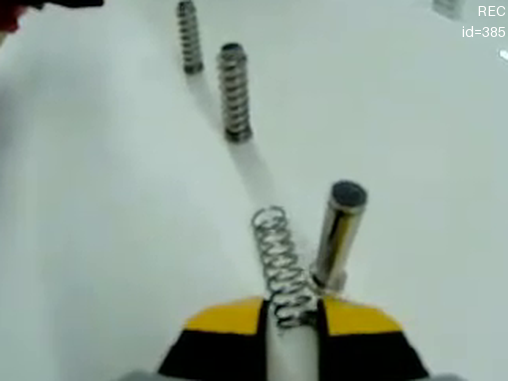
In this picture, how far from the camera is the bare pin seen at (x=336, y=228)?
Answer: about 96 millimeters
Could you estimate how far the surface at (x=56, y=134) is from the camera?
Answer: about 203 millimeters
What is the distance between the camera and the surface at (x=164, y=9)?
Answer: about 352 millimeters
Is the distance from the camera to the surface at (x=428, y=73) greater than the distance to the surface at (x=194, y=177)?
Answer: yep
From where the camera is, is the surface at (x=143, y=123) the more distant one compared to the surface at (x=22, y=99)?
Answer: nope
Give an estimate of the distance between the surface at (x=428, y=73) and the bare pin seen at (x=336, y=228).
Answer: about 213 millimeters
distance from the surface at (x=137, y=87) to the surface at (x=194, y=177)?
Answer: about 109 millimeters
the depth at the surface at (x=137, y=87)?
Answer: about 235 millimeters
